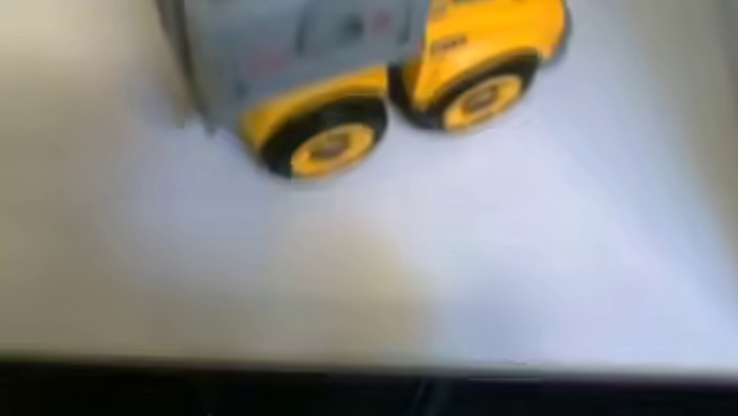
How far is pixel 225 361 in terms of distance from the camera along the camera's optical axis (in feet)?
0.564

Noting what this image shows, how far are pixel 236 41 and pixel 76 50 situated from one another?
0.085 metres

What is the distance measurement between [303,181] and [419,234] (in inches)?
1.33

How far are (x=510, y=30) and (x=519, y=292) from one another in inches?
2.59

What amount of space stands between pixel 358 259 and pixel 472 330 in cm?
3.4

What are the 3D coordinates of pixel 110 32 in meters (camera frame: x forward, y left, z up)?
(0.202, 0.074, 0.050)

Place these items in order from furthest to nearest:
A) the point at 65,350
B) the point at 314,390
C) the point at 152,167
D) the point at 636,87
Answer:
the point at 314,390 > the point at 636,87 > the point at 152,167 > the point at 65,350

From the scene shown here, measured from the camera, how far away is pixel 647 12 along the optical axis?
23.3 centimetres

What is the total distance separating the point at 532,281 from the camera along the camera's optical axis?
19.1cm

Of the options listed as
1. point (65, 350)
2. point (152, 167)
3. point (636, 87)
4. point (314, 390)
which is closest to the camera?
point (65, 350)

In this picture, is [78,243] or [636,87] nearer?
[78,243]

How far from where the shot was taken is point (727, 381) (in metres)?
0.197

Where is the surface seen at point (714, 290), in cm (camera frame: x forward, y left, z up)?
(19.9, -9.2, -2.2)

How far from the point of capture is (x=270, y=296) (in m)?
0.179

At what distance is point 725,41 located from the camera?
0.233 meters

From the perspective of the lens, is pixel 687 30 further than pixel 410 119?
Yes

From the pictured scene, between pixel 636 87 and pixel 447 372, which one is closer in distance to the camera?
pixel 447 372

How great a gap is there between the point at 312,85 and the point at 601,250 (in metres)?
0.093

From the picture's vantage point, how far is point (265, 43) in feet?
0.456

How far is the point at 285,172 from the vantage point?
0.590 feet

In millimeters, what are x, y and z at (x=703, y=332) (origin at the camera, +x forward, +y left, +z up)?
(193, -87, -33)

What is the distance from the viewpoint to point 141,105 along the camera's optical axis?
0.194m

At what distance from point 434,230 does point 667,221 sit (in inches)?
2.59
